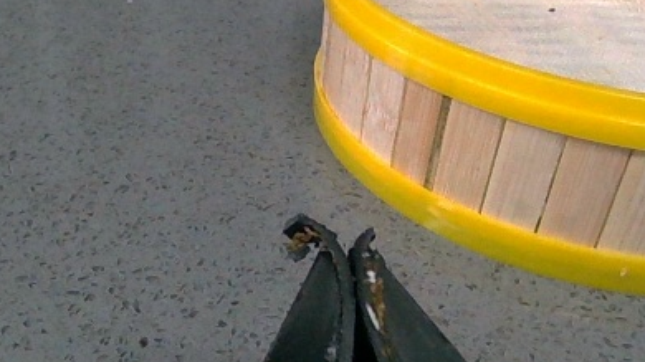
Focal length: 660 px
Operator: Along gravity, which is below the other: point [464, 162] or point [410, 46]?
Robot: point [464, 162]
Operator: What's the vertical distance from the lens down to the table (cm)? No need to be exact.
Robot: 15 cm
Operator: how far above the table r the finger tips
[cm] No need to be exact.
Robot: 8 cm
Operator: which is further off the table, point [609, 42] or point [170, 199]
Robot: point [609, 42]
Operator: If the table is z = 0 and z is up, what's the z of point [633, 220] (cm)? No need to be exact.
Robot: 3 cm
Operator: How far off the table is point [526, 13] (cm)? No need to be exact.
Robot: 3 cm
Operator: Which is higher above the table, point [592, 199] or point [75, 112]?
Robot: point [592, 199]
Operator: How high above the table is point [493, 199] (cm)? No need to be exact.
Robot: 2 cm
